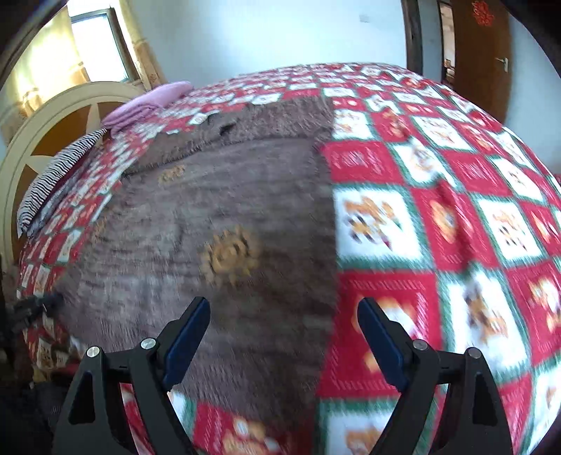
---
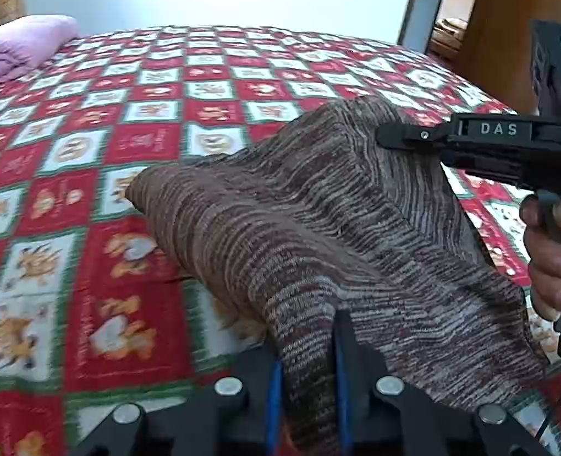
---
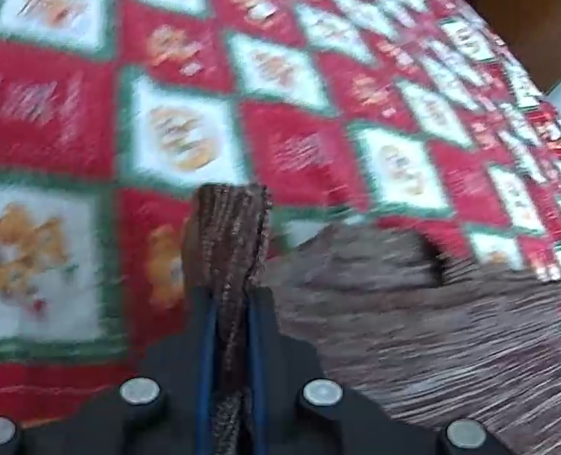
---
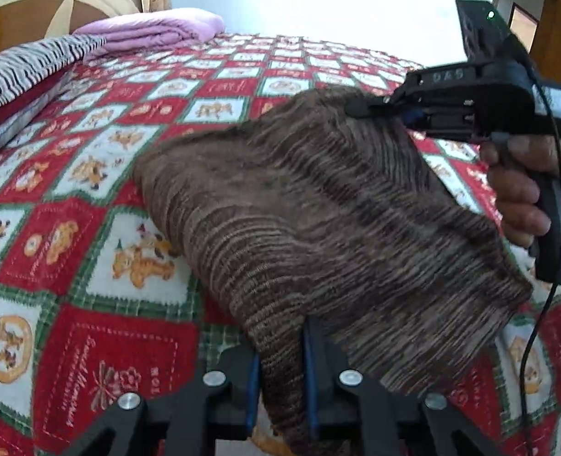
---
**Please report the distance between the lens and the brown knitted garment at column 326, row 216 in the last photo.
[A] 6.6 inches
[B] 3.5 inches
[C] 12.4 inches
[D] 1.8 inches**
A

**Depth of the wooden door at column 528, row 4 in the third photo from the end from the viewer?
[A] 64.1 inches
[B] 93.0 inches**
A

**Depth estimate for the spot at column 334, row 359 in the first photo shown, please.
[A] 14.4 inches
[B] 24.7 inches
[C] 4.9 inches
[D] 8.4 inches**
C

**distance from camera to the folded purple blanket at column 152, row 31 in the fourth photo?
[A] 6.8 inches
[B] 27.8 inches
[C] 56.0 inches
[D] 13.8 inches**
B

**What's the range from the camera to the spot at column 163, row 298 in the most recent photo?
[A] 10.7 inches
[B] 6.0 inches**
B

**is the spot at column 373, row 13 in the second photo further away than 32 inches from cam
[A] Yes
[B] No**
A

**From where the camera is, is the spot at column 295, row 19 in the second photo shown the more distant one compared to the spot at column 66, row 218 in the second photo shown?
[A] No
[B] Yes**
B

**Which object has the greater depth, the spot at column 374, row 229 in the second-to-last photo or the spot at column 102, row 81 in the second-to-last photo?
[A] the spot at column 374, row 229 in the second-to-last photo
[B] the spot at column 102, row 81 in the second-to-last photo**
A

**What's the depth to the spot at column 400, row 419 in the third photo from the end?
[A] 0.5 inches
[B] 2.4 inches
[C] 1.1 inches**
B

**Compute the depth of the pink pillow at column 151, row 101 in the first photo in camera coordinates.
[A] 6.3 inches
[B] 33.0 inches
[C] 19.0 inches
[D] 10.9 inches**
B

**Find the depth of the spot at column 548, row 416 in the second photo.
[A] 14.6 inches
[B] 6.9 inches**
B

